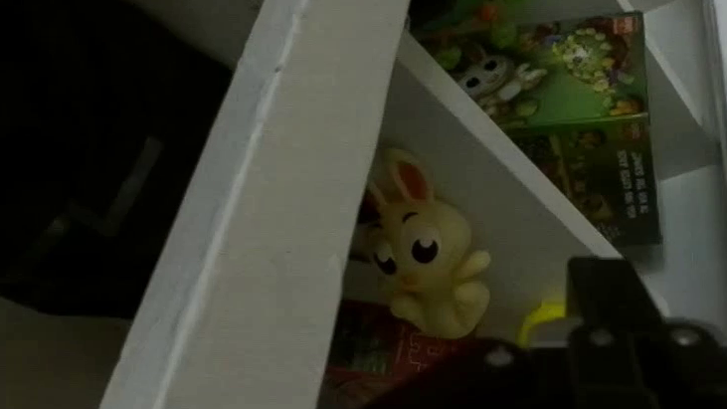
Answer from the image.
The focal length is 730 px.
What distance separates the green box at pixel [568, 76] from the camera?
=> 58.5 centimetres
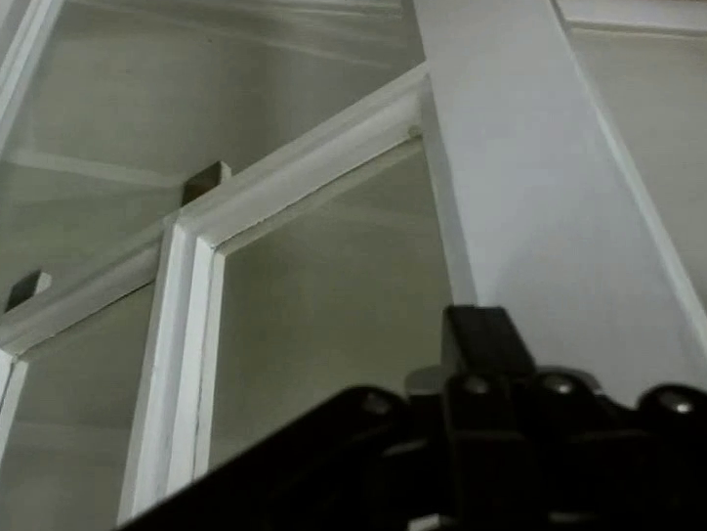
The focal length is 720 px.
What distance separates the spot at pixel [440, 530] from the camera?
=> 9.4 centimetres
